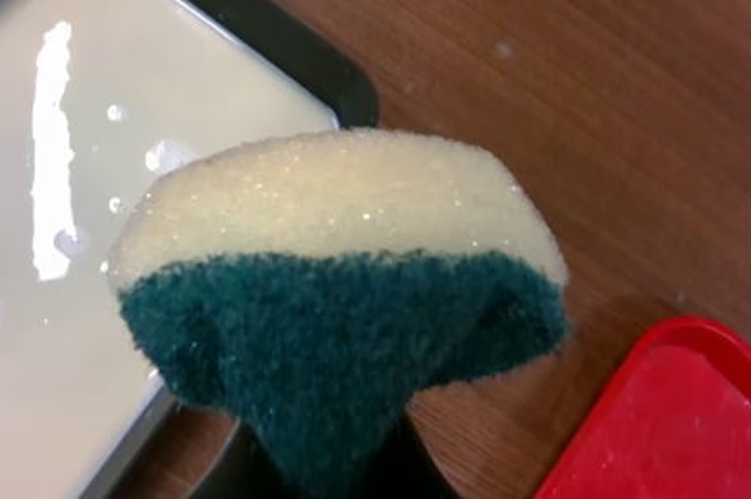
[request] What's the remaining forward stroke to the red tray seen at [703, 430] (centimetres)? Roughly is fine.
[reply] 13 cm
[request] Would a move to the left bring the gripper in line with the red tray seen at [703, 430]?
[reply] no
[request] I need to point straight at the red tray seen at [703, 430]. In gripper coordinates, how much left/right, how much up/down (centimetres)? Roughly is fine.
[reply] 19 cm to the right, 16 cm down
